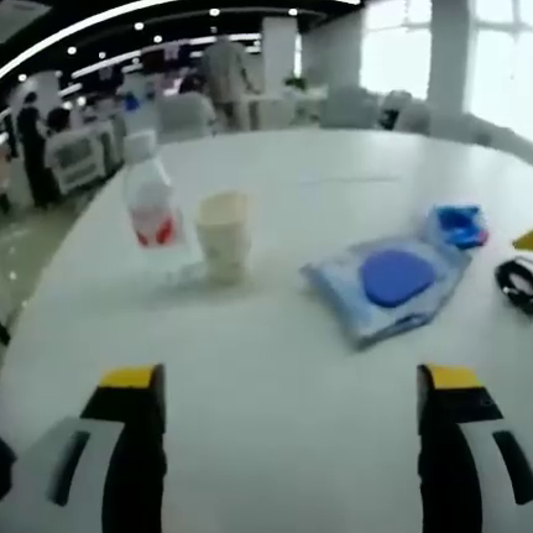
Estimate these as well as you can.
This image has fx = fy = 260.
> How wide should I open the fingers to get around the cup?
Maybe 0.05 meters.
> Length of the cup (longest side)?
It's 0.10 meters long.
